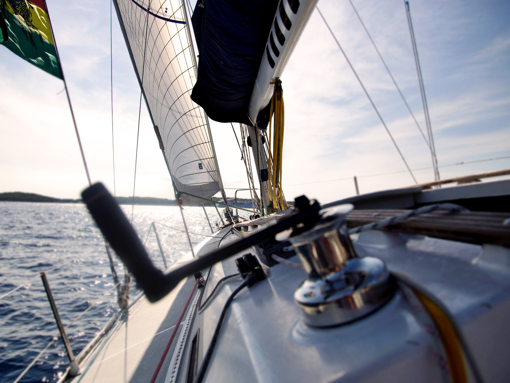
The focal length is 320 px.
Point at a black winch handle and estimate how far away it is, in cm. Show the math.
Pixel: (176, 274)
Endpoints: (103, 236), (315, 220)
Span in the image = sqrt((315 - 103)**2 + (236 - 220)**2) = 213 px
Actual span ~ 27.4 cm
Distance = focal length * actual span / span in the image = 320 * 27.4 / 213 = 41.2 cm
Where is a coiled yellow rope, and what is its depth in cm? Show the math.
Pixel: (276, 150)
Endpoints: (275, 211), (277, 78)
Span in the image = sqrt((277 - 275)**2 + (211 - 78)**2) = 133 px
Actual span ~ 82.3 cm
Distance = focal length * actual span / span in the image = 320 * 82.3 / 133 = 198.0 cm
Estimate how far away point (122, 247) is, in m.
0.409
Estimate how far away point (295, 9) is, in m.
1.110
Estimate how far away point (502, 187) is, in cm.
84.4
